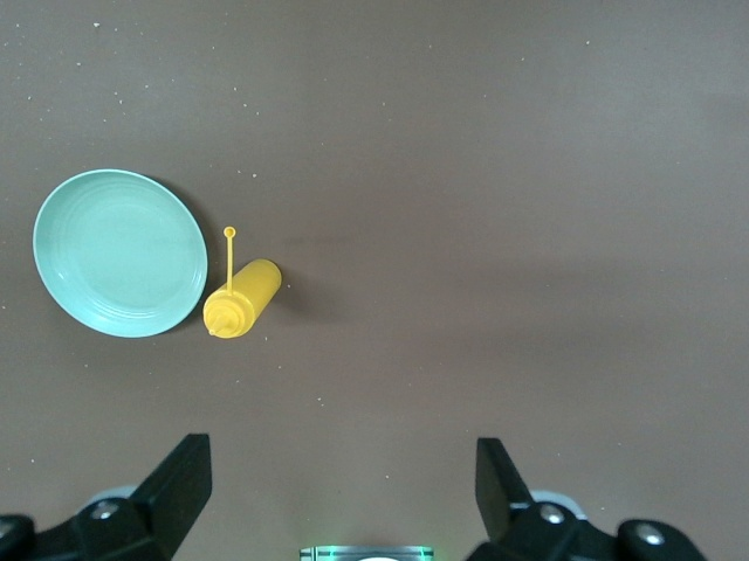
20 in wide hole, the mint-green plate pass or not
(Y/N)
Y.
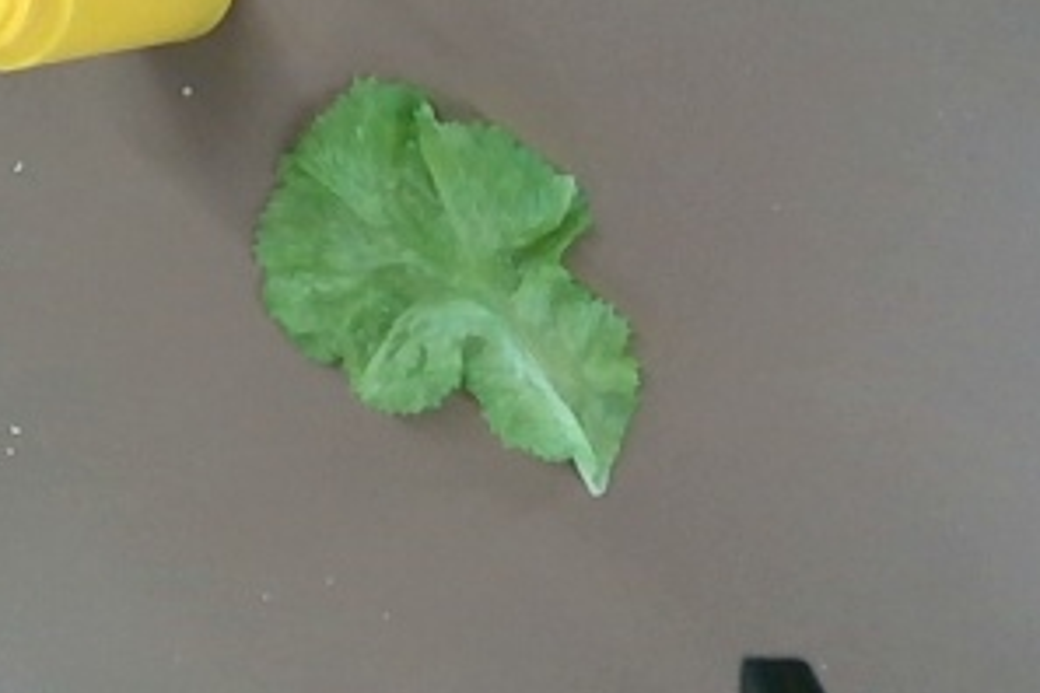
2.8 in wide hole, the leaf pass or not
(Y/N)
N.
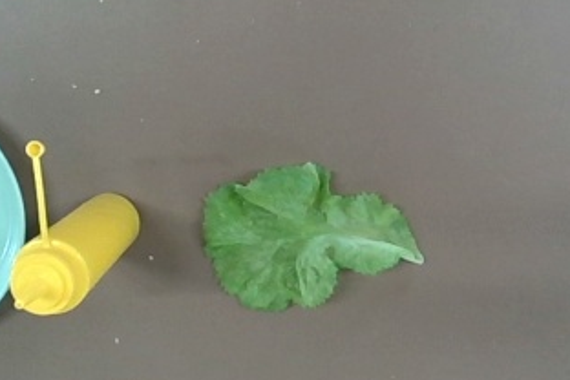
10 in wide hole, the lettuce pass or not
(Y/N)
Y.
